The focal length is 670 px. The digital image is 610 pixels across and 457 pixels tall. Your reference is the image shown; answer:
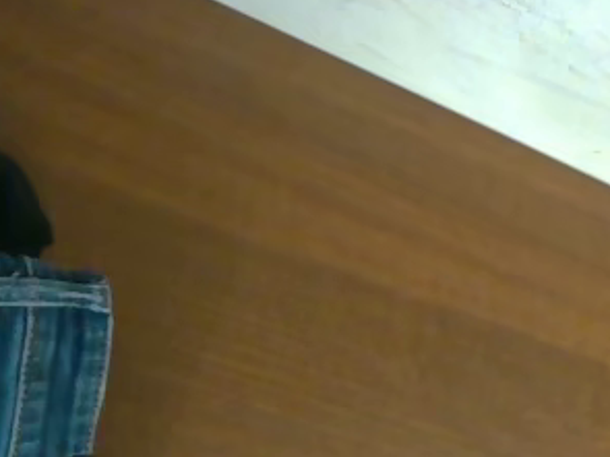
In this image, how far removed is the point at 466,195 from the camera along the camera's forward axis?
0.50 meters

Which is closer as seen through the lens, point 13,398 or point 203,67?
point 13,398

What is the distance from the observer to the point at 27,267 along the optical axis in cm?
31.6

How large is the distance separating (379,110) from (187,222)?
16.1cm

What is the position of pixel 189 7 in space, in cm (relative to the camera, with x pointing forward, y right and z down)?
(47.9, -7.4, -14.8)

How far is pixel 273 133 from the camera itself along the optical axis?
47.3 centimetres

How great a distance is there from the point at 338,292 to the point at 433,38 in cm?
18.1

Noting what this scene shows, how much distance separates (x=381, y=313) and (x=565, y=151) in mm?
204

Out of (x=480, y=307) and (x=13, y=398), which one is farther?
(x=480, y=307)

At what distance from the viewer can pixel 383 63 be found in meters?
0.49

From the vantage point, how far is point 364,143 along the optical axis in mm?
489

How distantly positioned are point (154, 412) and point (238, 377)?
0.170 feet

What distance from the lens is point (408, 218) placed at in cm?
48.4

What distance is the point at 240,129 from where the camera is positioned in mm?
468

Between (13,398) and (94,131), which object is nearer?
(13,398)

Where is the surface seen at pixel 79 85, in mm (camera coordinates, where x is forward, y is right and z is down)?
(448, -134, -87)

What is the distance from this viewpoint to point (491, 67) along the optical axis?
1.471 ft

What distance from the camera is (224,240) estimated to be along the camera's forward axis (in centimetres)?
44.8

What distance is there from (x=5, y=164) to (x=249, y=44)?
0.18m

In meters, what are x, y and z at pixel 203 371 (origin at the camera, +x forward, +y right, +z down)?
(0.426, -0.059, 0.087)

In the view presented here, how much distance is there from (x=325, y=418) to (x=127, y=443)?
117mm
